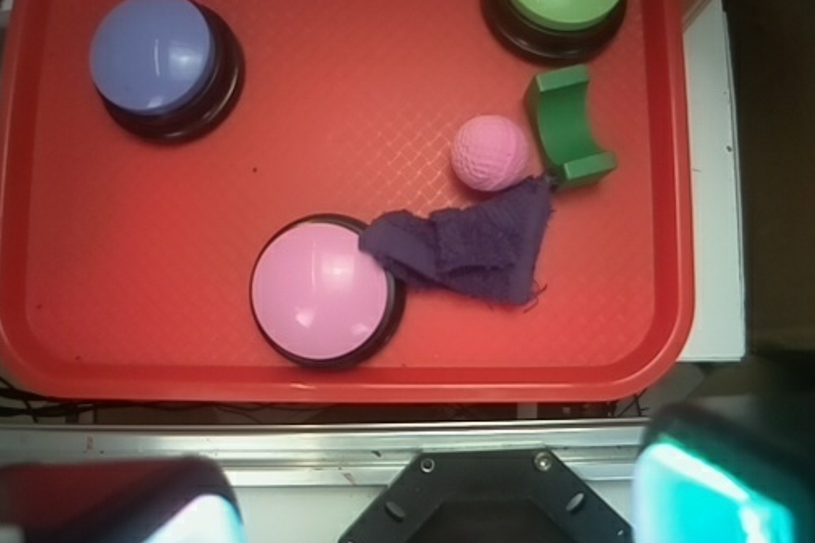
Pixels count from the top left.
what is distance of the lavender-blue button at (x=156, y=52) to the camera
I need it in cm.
28.7 cm.

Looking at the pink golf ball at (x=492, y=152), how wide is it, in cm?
4.3 cm.

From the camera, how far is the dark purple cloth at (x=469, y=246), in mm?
280 mm.

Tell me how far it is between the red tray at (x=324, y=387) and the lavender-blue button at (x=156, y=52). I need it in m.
0.209 m.

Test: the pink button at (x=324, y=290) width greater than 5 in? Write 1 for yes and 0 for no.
0

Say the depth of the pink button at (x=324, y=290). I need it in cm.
28.2 cm.

